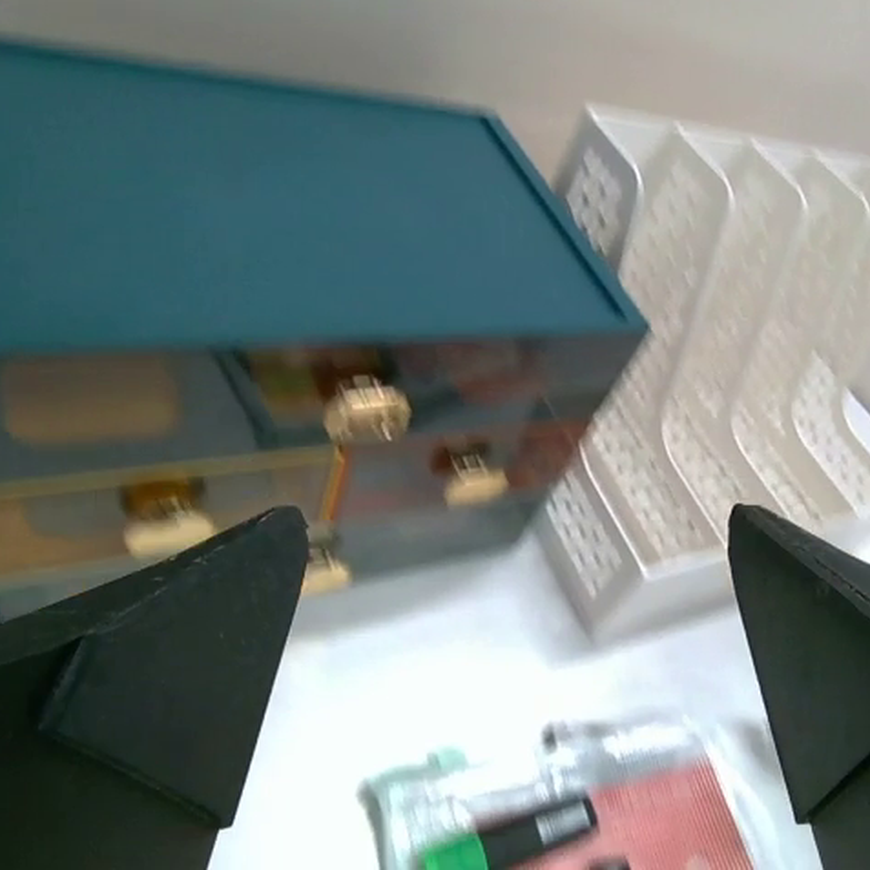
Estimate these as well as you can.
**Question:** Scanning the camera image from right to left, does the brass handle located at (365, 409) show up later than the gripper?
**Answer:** yes

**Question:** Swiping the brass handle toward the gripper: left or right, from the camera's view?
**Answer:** right

